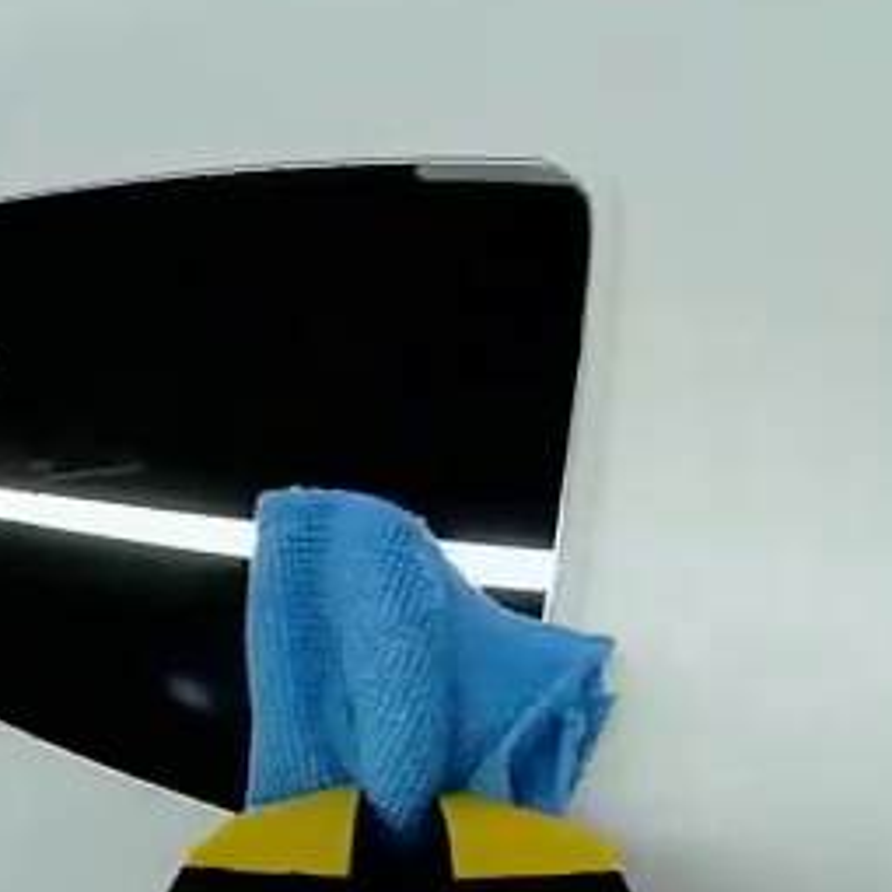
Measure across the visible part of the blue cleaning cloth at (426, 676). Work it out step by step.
Real span: about 6.0 cm
Opposite edges: (247, 658), (609, 695)
Span in the image = sqrt((609 - 247)^2 + (695 - 658)^2) = 364 px
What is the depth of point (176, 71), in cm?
23.0
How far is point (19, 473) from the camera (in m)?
0.178
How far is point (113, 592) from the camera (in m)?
0.157
